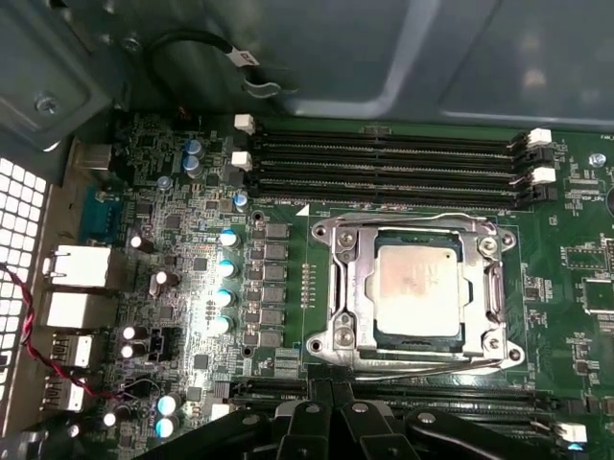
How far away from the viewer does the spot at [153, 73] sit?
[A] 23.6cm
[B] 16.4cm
[B]
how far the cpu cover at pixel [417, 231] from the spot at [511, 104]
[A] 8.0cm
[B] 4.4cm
[A]
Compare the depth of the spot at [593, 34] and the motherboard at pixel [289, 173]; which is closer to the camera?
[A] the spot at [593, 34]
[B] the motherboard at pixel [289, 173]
[A]
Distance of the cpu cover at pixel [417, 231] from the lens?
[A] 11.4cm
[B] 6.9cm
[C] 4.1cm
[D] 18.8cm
[D]
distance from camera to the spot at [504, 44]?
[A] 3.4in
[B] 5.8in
[B]
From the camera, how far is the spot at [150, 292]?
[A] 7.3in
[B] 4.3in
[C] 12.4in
[A]
